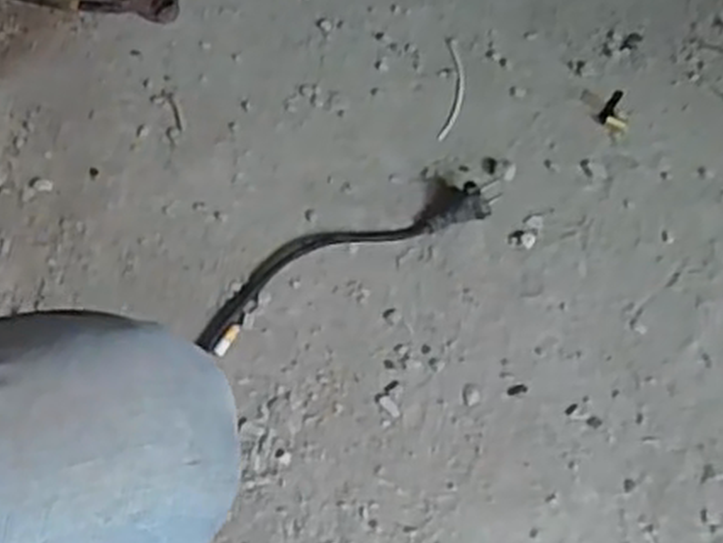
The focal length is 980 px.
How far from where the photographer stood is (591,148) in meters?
0.867

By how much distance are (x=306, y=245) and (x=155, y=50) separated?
0.240m

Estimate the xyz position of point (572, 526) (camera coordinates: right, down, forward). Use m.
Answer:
(0.150, 0.182, 0.730)

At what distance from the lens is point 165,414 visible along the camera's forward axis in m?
0.365

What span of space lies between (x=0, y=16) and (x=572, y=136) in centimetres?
53.3

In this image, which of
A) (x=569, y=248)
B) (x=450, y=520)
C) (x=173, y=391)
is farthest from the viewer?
(x=569, y=248)

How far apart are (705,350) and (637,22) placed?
0.327 m

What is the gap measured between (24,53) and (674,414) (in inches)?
24.87

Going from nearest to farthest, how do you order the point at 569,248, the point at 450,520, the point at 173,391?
1. the point at 173,391
2. the point at 450,520
3. the point at 569,248

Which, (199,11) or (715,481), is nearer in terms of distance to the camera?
(715,481)

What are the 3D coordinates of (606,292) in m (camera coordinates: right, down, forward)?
(0.196, 0.016, 0.810)

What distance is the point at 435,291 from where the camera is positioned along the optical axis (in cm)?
79.8

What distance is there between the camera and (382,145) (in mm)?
843

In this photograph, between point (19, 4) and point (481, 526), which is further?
point (19, 4)

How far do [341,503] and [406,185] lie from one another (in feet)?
0.885

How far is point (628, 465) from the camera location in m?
0.751

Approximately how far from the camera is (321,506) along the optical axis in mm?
720

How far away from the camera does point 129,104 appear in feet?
2.780

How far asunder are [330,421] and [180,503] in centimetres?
38.6

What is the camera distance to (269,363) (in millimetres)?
762

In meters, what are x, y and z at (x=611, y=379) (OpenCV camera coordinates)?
(0.191, 0.082, 0.778)

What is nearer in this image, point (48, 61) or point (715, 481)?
point (715, 481)

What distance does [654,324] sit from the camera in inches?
31.51
